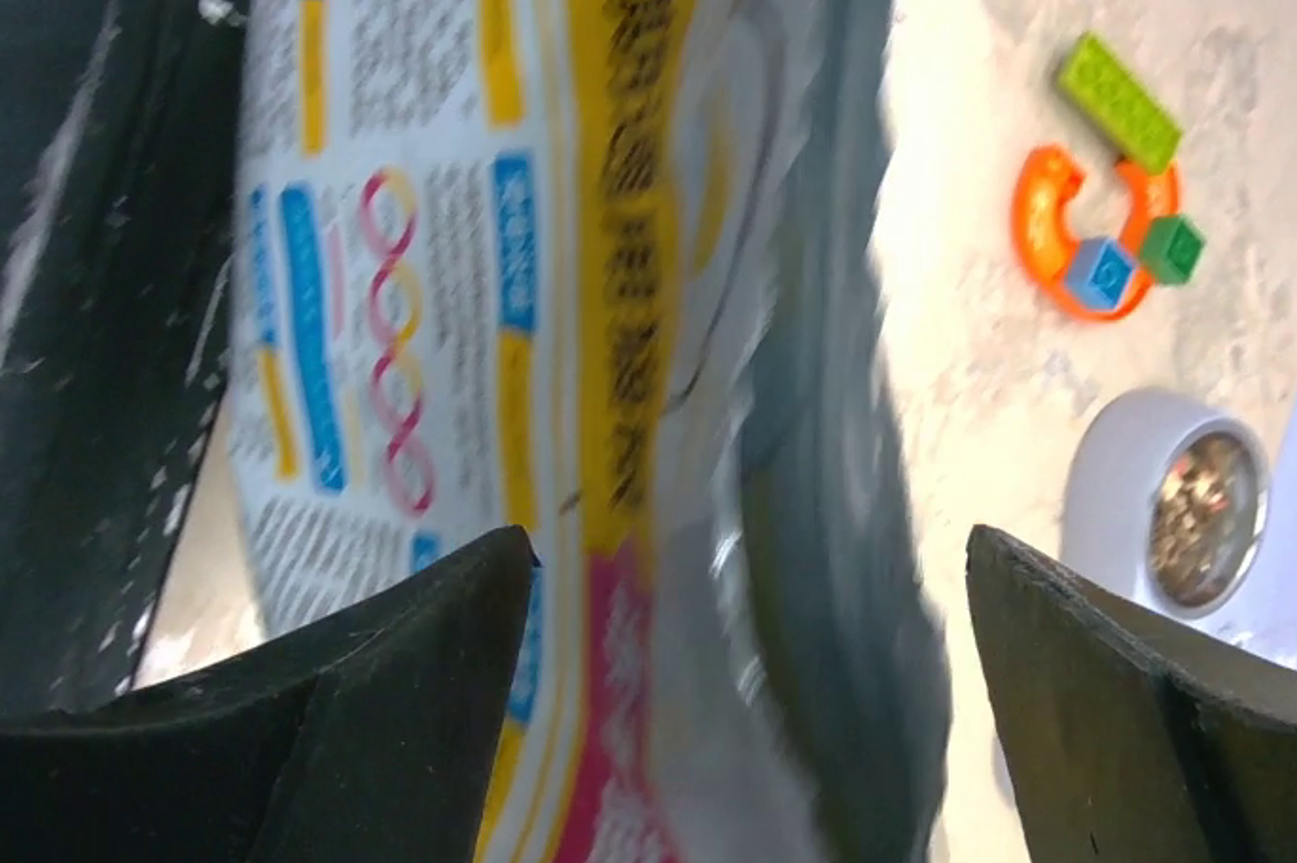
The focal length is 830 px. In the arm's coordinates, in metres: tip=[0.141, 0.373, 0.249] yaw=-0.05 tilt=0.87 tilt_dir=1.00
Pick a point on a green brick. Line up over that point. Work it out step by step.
Green brick: at (1102, 88)
Where the gripper would land: (465, 465)
Offset right in the image ≈ 0.350 m
Offset up in the image ≈ 0.203 m
Image right, in the arm's axes = (cos(yaw), sin(yaw)) = (cos(-0.05), sin(-0.05)) = (0.999, -0.050)
Image up, in the arm's axes = (-sin(yaw), cos(yaw)) = (0.050, 0.999)
Move = offset right × image right + offset up × image up = 0.350 × (0.999, -0.050) + 0.203 × (0.050, 0.999) = (0.360, 0.185) m
Goal = tip + move = (0.141, 0.373) + (0.360, 0.185) = (0.501, 0.558) m
Length of the move = √(0.360² + 0.185²) = 0.405 m
Lined up before moving (within 0.02 m)? 0.405 ≥ 0.02, so no
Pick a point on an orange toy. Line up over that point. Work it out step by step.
Orange toy: at (1053, 176)
Where the gripper would land: (465, 465)
Offset right in the image ≈ 0.325 m
Offset up in the image ≈ 0.152 m
Image right, in the arm's axes = (cos(yaw), sin(yaw)) = (cos(-0.05), sin(-0.05)) = (0.999, -0.050)
Image up, in the arm's axes = (-sin(yaw), cos(yaw)) = (0.050, 0.999)
Move = offset right × image right + offset up × image up = 0.325 × (0.999, -0.050) + 0.152 × (0.050, 0.999) = (0.332, 0.136) m
Goal = tip + move = (0.141, 0.373) + (0.332, 0.136) = (0.473, 0.509) m
Length of the move = √(0.332² + 0.136²) = 0.359 m
Lined up before moving (within 0.02 m)? 0.359 ≥ 0.02, so no
